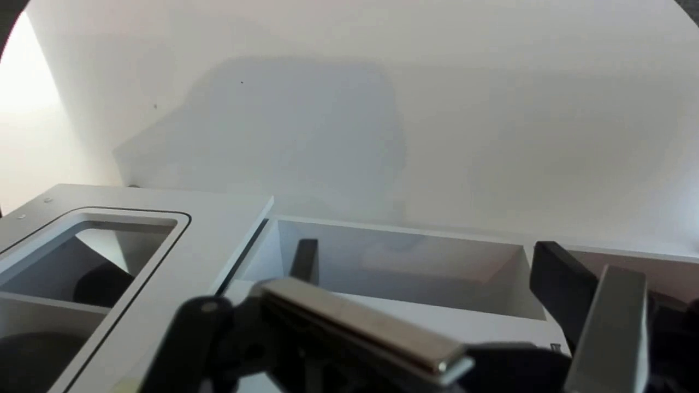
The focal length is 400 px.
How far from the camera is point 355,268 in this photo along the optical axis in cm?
42.2

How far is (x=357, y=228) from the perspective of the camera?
0.40 m

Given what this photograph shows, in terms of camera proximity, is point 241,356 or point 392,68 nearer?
point 241,356

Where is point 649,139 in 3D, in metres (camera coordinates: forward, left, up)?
(0.373, -0.277, 0.055)

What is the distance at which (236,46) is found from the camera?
1.317 feet

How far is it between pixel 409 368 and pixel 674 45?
0.39m

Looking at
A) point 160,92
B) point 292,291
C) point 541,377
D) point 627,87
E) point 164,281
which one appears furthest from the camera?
point 160,92

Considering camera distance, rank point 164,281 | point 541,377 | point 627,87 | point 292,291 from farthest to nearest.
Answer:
point 627,87
point 164,281
point 292,291
point 541,377

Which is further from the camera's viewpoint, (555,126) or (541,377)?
(555,126)

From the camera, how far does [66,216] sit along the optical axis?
392mm

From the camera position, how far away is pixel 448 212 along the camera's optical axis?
17.70 inches

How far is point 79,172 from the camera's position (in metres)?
0.52

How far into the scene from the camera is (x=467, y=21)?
35.1cm

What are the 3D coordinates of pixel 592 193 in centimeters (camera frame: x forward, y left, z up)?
(40.8, -24.6, 0.6)

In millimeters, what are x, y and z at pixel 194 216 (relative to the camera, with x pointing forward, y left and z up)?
(379, 149, -17)

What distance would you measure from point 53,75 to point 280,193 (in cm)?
29.1

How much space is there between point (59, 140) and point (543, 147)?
1.859 feet

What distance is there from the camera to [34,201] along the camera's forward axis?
0.42 m

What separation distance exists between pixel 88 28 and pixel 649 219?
617 millimetres

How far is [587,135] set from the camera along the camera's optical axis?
382mm

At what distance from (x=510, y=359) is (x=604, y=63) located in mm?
350

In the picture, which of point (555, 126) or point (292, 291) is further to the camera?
point (555, 126)

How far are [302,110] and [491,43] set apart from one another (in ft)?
0.64
